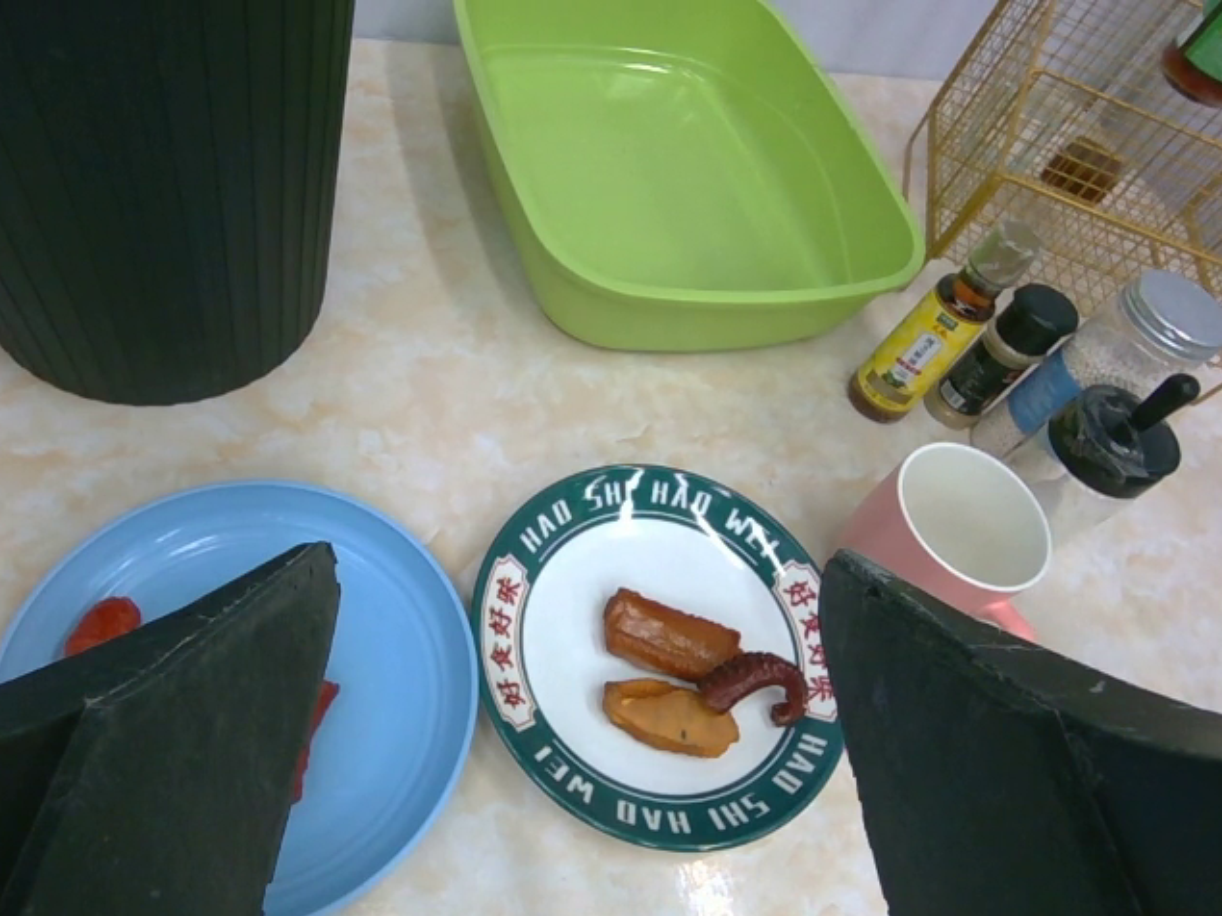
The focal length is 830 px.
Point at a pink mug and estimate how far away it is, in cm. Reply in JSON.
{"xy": [949, 528], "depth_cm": 44.3}
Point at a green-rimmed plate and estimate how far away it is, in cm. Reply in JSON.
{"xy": [637, 528], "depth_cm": 46.3}
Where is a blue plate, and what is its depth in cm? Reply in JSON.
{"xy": [185, 543], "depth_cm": 39.3}
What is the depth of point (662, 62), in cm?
71.5
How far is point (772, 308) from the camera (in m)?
0.488
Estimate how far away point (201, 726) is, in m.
0.096
